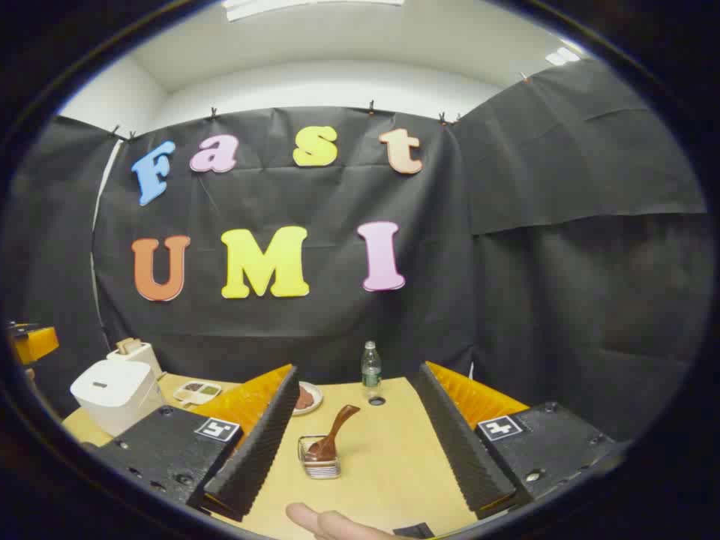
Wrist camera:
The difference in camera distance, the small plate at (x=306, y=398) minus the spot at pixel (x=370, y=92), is -41.5 centimetres.
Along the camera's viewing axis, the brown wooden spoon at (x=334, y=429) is 37.5 centimetres out.
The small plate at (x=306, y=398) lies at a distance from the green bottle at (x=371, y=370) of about 23.9 centimetres.
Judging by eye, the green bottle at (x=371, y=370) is 68.0 centimetres from the camera.
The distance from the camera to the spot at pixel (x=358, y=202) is 96.6 centimetres.
